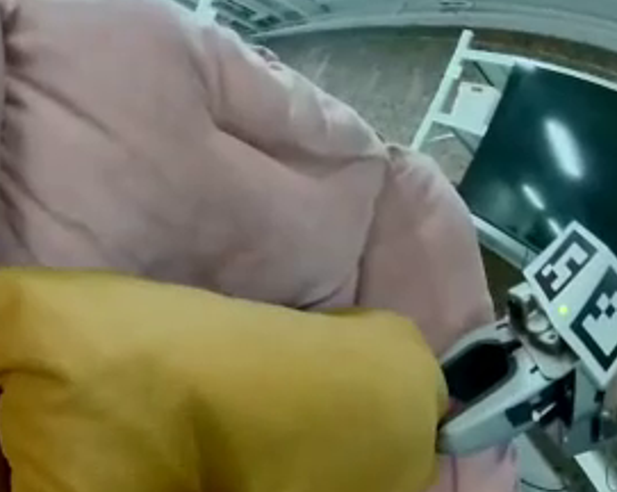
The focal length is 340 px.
Q1. what's the real distance point x=48, y=197 to point x=338, y=224
Answer in mm.
A1. roughly 235 mm

Q2. Let me know whether point x=185, y=463 is farther from the camera than 200 mm.
A2. nope

Q3. Compute the depth of point x=48, y=197 in camera coordinates. Answer in mm.
A3. roughly 143 mm

Q4. Tell me the distance from the viewpoint to point x=338, y=224. Answer in mm.
A4. roughly 324 mm

Q5. For this image, determine the depth of point x=390, y=108. Answer in mm.
A5. roughly 3378 mm

Q6. Depth reading at point x=92, y=169 in mm?
A6. roughly 156 mm

Q7. Depth estimate for point x=278, y=78, please. Answer in mm.
A7. roughly 256 mm

